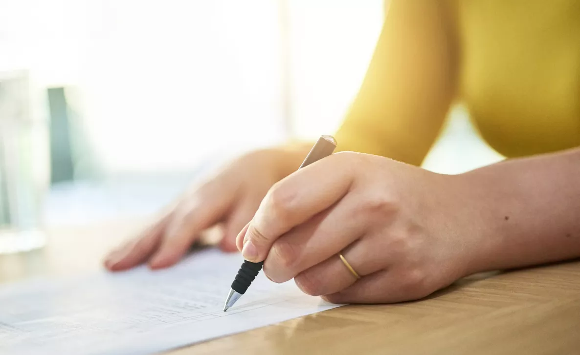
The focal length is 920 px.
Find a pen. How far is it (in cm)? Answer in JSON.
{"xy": [256, 267], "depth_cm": 53.1}
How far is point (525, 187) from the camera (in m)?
0.570
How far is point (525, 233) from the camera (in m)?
0.563
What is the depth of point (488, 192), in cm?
56.1
